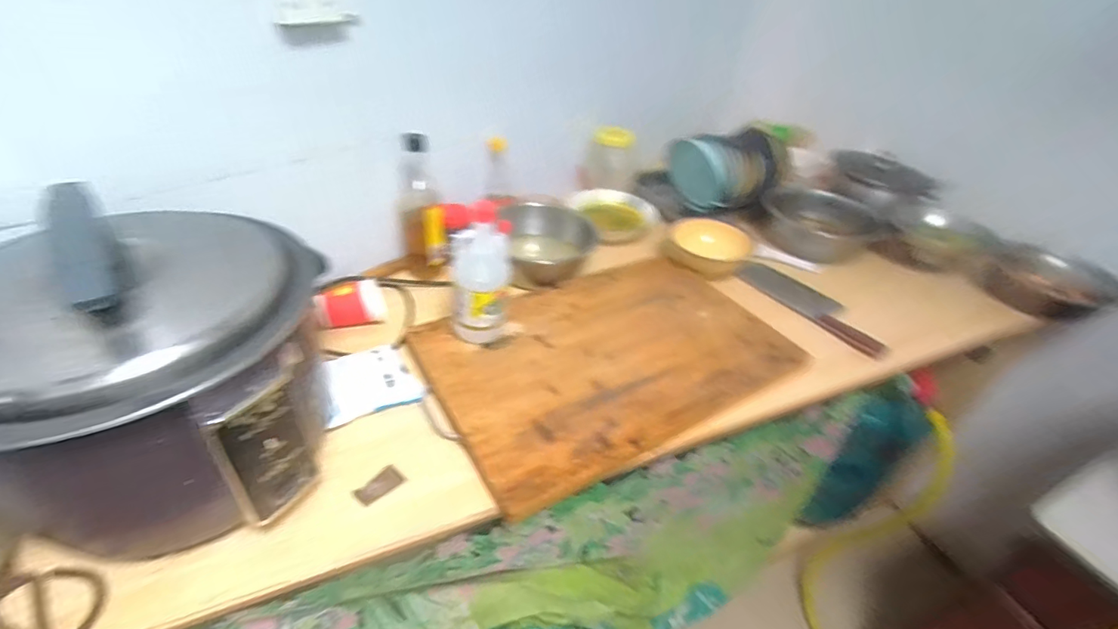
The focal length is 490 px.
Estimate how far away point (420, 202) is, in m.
0.86
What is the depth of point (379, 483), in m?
0.59
